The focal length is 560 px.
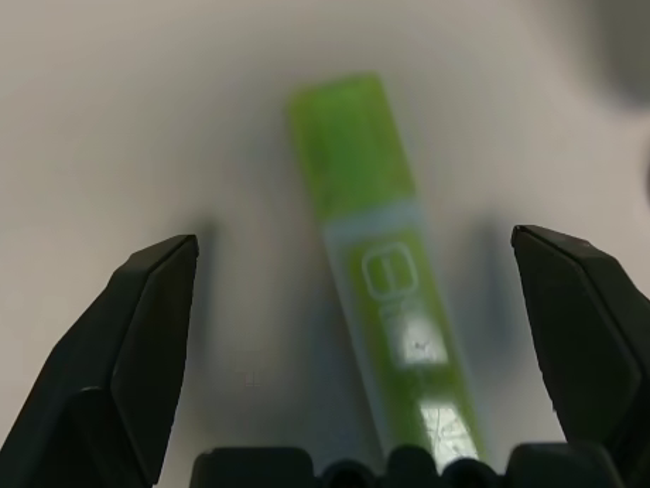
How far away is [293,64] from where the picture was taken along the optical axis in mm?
148

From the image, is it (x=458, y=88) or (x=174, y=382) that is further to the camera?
(x=458, y=88)

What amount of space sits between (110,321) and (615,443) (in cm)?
7.8

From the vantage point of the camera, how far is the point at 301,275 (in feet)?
0.47

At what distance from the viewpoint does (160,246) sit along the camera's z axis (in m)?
0.11

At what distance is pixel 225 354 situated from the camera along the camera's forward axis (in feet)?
0.47

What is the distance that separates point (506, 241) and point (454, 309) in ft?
0.07

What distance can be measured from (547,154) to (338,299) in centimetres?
6.5

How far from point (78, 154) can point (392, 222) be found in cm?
8.4

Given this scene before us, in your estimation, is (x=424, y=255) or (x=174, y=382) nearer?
(x=174, y=382)

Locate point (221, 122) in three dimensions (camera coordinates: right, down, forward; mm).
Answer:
(-27, -32, 146)

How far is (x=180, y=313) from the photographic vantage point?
0.364 feet

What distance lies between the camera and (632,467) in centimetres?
8.1

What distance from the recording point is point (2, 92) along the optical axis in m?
0.15

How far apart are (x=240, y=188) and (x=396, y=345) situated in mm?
56

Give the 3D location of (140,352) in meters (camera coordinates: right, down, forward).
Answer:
(-0.029, 0.017, 0.088)

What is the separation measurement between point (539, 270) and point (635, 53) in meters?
0.08

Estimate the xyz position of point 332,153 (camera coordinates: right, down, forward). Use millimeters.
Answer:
(2, -23, 142)

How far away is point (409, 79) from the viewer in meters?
0.15

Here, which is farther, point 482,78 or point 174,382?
point 482,78

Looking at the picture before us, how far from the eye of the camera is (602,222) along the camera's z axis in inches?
5.57
